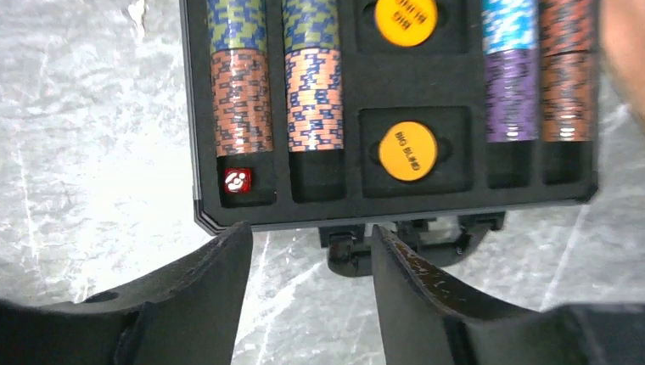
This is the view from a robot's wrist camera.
the chip stacks at [239, 76] or point [157, 25] nearer to camera chip stacks at [239, 76]
point [212, 228] or point [146, 212] nearer to camera point [212, 228]
point [599, 25] or point [601, 199] nearer to camera point [599, 25]
Give me the range from the camera to point [508, 26]. (Unit: centimetres) Leave out the unit. 27.1
